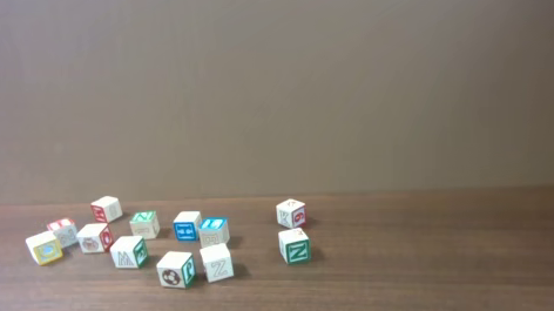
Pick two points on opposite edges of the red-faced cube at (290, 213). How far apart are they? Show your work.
True size ≈ 3.9 cm
Opposite edges: (277, 215), (305, 212)
Size in pixels = √((305 - 277)² + (215 - 212)²) = 28 px
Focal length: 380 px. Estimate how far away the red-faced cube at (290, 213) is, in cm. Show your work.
Depth = focal length · true size / size in pixels = 380 · 3.9 / 28 = 52.9 cm
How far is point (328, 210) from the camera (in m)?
0.58
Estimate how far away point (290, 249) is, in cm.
45.1
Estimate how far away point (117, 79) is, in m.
0.58
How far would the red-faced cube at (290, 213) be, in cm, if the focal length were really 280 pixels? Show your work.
Depth = focal length · true size / size in pixels = 280 · 3.9 / 28 = 39.0 cm
